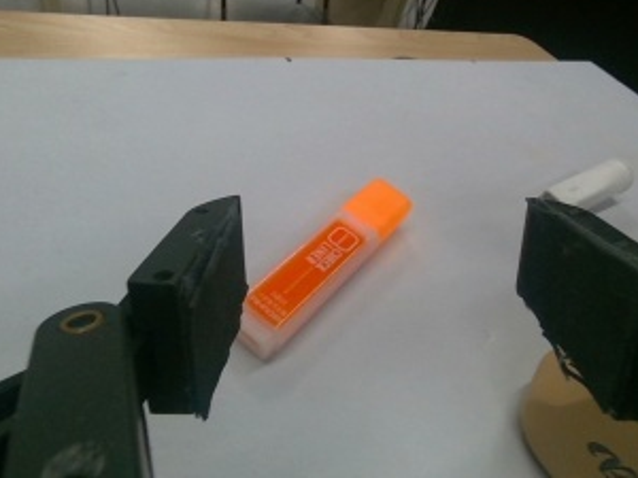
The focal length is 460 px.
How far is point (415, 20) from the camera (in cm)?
177.7
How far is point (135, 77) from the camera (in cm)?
28.8
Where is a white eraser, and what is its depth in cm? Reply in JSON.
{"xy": [585, 190], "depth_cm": 29.7}
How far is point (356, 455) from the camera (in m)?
0.16
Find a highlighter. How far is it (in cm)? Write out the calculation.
Location: (294, 292)
Edges: (301, 246), (338, 284)
Span in pixels = √((338 − 301)² + (284 − 246)²) = 53 px
Physical span ≈ 2.3 cm
Distance = focal length × physical span / span in pixels = 460 × 2.3 / 53 = 20.0 cm
